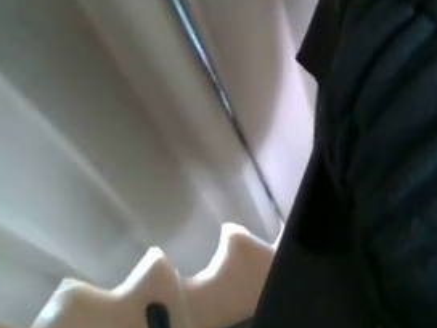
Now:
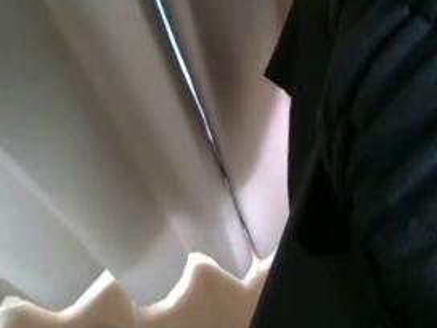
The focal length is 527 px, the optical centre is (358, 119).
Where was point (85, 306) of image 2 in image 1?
[135, 282]
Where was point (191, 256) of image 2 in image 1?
[225, 226]
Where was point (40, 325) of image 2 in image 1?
[97, 303]
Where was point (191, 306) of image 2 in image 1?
[230, 273]
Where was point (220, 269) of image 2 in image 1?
[252, 237]
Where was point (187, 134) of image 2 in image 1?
[207, 108]
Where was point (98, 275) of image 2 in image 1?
[144, 254]
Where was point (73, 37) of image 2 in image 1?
[98, 26]
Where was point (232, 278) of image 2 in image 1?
[263, 244]
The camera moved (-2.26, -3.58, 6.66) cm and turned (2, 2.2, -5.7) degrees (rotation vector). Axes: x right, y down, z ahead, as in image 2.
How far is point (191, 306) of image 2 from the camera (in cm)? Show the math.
Same point in image 1: (230, 273)
Lens distortion: small
With the camera's turn undone = (230, 273) rotated by (-2, -2.2, 5.7) degrees = (191, 280)
Disparity in y = 280 - 306 = -26 px
Pixels from centre = 280 - 119 = 161 px
Depth = (focal length × move down - pixels from centre × move ahead) / disparity = (527 × (-3.58) - 161 × 6.66) / (-26) = (-1886.66 - 1072.26) / (-26) = -2958.92 / (-26) = 113.8 cm
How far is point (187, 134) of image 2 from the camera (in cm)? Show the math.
Same point in image 1: (207, 108)
Lens distortion: small
With the camera's turn undone = (207, 108) rotated by (-2, -2.2, 5.7) degrees = (186, 110)
Disparity in y = 110 - 134 = -24 px
Pixels from centre = 110 - 119 = -9 px
Depth = (focal length × move down - pixels from centre × move ahead) / disparity = (527 × (-3.58) - (-9) × 6.66) / (-24) = (-1886.66 - (-59.94)) / (-24) = -1826.72 / (-24) = 76.1 cm
